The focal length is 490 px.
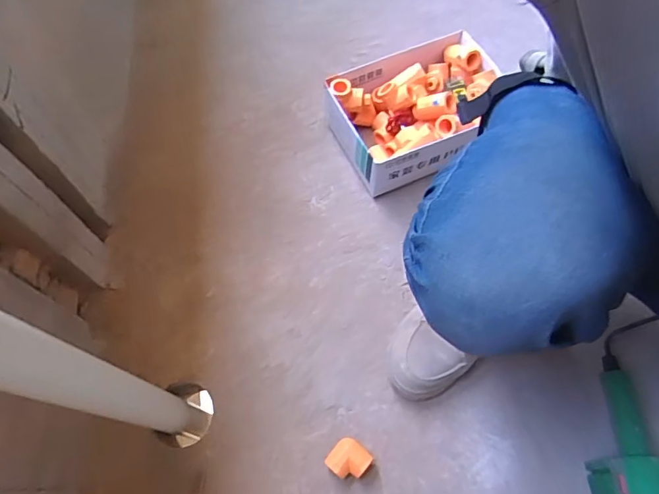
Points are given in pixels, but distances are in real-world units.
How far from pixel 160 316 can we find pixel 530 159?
0.619 metres

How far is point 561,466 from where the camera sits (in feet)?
2.181

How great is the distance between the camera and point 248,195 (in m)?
0.852

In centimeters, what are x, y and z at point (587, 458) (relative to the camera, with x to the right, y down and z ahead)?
(35.4, 29.0, 66.6)

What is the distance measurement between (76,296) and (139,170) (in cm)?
23.4

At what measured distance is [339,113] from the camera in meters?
0.816

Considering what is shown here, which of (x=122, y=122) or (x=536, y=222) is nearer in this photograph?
(x=536, y=222)

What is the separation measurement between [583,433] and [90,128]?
2.877ft

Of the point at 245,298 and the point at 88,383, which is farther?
the point at 245,298

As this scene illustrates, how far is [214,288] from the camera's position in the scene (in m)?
0.786

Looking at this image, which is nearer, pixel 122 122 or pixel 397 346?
pixel 397 346

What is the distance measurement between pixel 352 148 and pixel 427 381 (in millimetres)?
389

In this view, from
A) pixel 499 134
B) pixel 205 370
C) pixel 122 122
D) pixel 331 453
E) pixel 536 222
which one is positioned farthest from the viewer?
pixel 122 122

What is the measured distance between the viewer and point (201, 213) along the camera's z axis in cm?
83.1

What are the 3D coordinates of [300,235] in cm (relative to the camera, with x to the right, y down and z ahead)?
(-4.9, -2.0, 82.2)

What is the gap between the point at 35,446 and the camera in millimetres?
573

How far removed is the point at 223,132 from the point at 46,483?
0.616 metres

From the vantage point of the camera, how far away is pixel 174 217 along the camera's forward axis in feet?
2.698

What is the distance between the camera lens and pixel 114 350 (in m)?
0.744

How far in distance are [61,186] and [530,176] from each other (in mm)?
658

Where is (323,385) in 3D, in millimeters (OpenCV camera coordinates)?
(-9, 205, 718)

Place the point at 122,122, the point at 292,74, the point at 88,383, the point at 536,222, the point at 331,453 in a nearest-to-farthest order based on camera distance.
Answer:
the point at 536,222 < the point at 88,383 < the point at 331,453 < the point at 122,122 < the point at 292,74

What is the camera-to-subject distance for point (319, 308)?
769 mm
